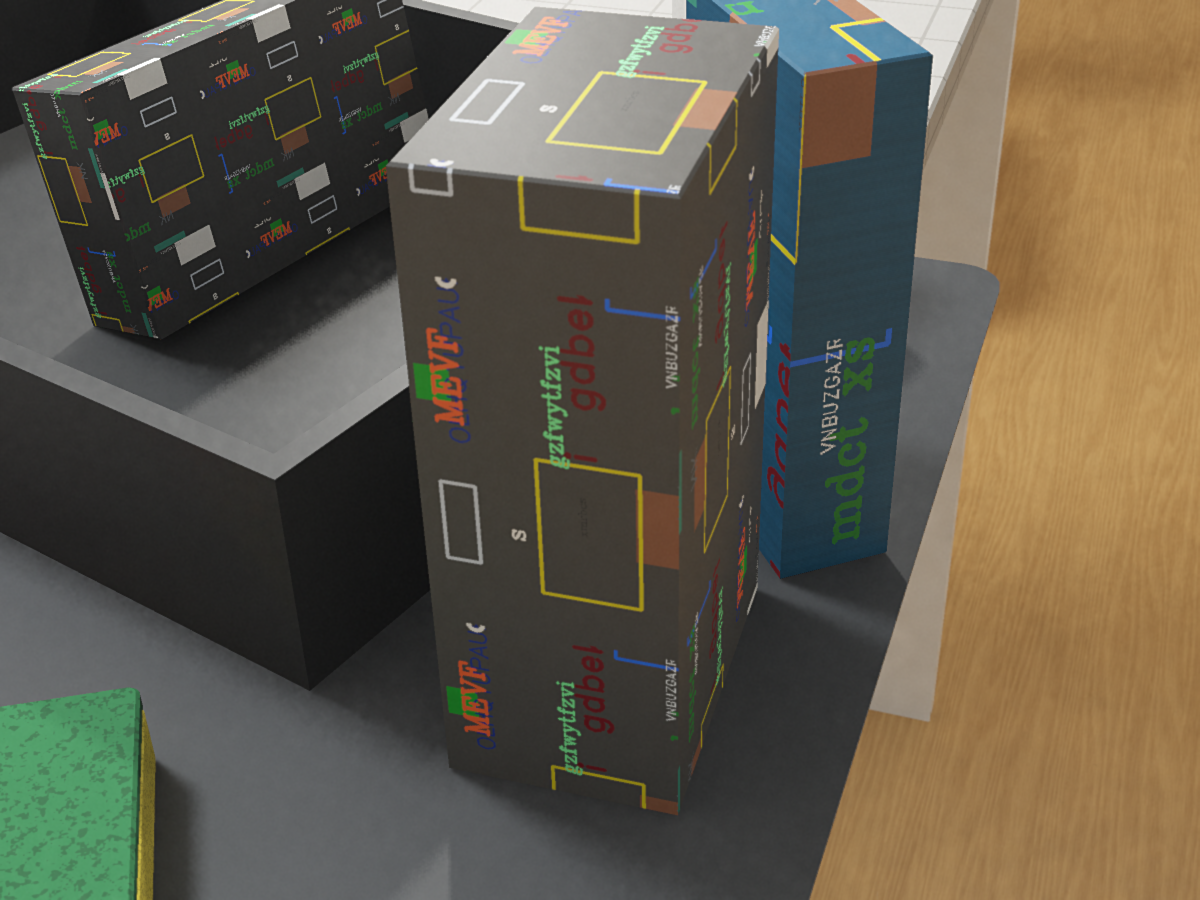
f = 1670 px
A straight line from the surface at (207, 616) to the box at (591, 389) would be 18.1 cm long.
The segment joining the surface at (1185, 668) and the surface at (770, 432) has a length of 107.0 cm.
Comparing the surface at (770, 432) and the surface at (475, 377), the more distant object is the surface at (770, 432).
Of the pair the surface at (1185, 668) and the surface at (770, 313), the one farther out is the surface at (1185, 668).
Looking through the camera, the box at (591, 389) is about 36.8 cm away.
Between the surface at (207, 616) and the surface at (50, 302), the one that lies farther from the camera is the surface at (50, 302).
